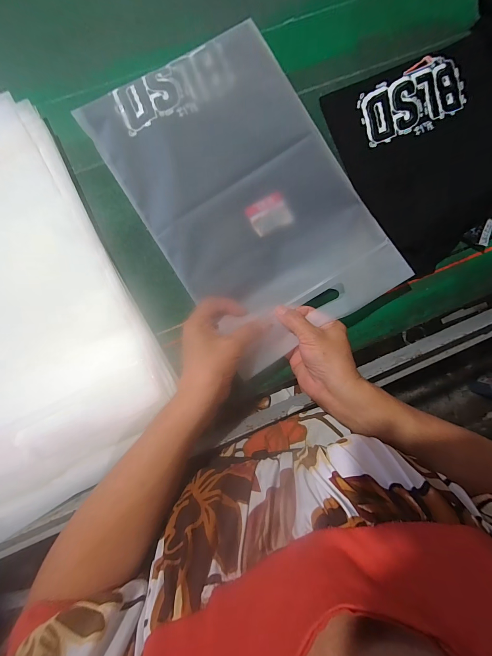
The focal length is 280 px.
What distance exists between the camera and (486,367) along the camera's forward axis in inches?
53.63

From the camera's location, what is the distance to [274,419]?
340 mm

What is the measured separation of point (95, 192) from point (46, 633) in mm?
404

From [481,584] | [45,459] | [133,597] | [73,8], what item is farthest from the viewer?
[73,8]

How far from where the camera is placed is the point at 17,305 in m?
0.32

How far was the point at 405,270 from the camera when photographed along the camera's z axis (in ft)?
1.10

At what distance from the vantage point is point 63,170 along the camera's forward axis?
1.063 ft

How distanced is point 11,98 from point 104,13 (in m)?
0.16

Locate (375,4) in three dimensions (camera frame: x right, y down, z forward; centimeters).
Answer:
(16.6, -41.8, 35.9)

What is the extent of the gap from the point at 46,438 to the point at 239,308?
0.26 metres

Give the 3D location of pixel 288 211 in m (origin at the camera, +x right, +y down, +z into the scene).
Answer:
(0.051, -0.140, 0.334)

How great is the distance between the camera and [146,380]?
0.32 meters

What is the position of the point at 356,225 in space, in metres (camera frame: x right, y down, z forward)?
(0.131, -0.121, 0.330)

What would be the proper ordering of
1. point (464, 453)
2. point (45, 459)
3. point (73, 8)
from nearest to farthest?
point (464, 453) < point (45, 459) < point (73, 8)

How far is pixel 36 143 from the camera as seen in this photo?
316mm

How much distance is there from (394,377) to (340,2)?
1.626 feet

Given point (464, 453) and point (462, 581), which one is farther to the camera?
point (464, 453)

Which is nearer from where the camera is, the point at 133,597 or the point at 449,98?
the point at 133,597

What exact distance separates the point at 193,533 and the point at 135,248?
0.30 m

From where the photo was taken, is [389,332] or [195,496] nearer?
[195,496]

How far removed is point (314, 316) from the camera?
330 mm

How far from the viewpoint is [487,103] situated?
35.0 cm

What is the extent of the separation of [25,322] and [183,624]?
32.2cm
